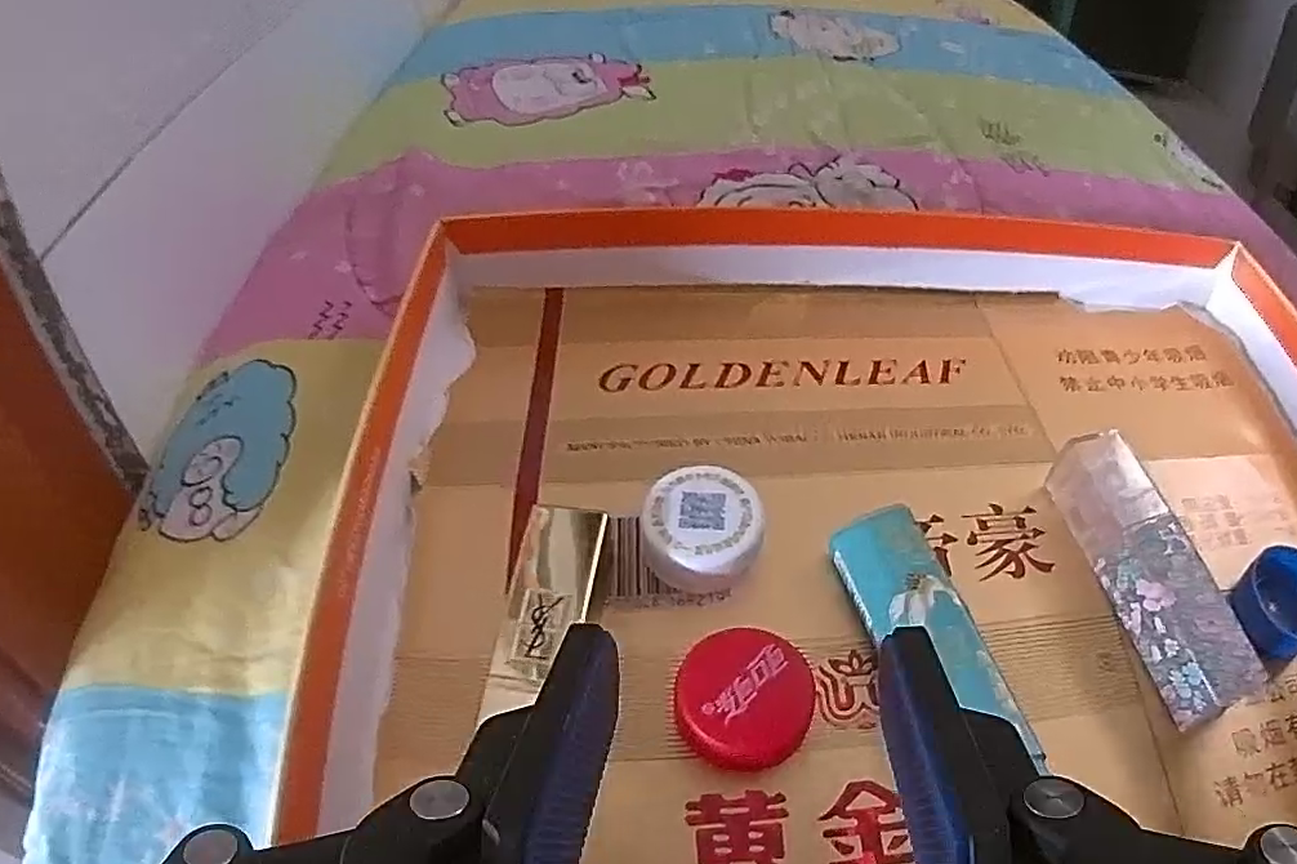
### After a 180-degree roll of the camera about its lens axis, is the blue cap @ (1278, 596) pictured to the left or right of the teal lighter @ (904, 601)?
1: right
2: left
2

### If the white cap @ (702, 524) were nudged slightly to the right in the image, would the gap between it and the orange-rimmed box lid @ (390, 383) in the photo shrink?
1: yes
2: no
2

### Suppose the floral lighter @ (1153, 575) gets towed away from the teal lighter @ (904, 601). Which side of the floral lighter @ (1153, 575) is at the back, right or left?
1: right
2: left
2

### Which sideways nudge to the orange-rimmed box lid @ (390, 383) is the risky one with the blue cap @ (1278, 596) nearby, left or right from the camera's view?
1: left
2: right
2

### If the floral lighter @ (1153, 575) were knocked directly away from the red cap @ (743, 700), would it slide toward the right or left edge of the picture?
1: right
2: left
1

